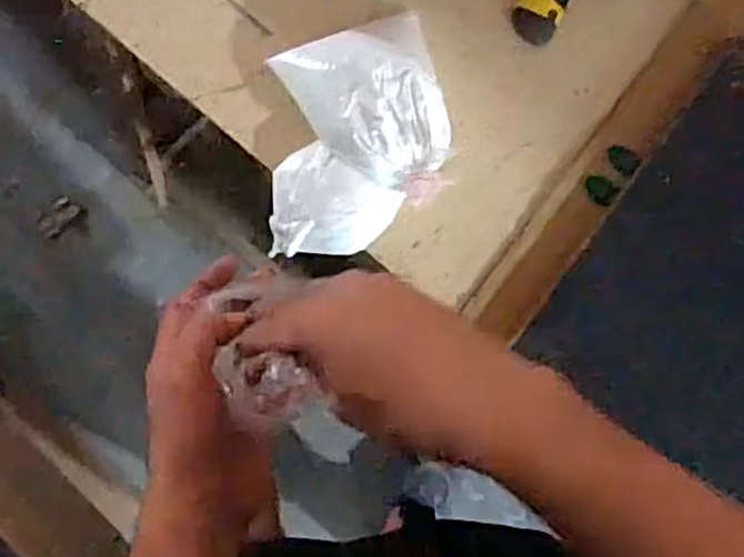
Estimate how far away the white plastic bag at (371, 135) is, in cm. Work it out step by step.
Endpoints: (361, 27), (359, 252)
Physical size ≈ 17.5 cm
Size in the image = sqrt((361 - 359)^2 + (252 - 27)^2) = 225 px
Focal length ≈ 820 px
Distance = focal length * physical size / size in the image = 820 * 17.5 / 225 = 63.8 cm
